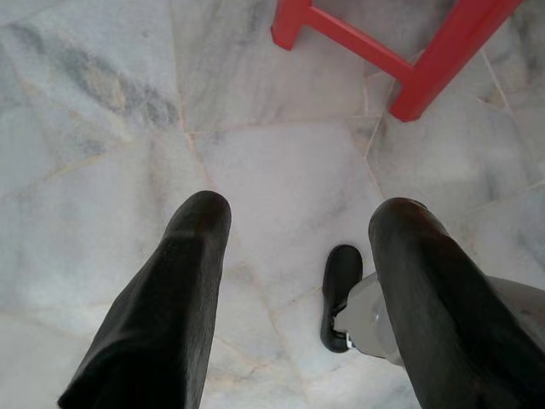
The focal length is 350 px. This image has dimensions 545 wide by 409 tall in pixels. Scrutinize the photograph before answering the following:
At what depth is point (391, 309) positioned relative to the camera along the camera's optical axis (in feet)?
0.291

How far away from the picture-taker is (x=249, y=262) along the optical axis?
0.664 meters

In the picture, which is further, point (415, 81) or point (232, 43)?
point (232, 43)

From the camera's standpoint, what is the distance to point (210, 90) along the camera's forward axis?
2.264 feet

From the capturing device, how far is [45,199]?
26.53 inches

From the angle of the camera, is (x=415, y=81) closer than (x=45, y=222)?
Yes

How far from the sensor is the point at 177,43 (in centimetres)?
69.7

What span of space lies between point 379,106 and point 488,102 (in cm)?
22.7

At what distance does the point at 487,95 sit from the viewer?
700mm

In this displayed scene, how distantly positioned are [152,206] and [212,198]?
611mm

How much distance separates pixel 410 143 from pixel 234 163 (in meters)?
0.353

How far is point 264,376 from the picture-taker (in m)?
0.647

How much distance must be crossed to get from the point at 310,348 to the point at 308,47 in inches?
23.32

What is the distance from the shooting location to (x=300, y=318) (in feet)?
2.150

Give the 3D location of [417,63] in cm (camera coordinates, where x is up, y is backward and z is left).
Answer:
(22.1, -53.7, -22.7)

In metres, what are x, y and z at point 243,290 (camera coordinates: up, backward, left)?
(-0.163, -0.659, 0.057)

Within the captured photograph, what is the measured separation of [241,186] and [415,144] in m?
0.356

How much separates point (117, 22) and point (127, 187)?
0.341 m

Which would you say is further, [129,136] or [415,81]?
[129,136]

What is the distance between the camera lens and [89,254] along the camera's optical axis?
666 mm

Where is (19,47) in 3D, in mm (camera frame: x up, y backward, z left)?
(318, -698, 513)
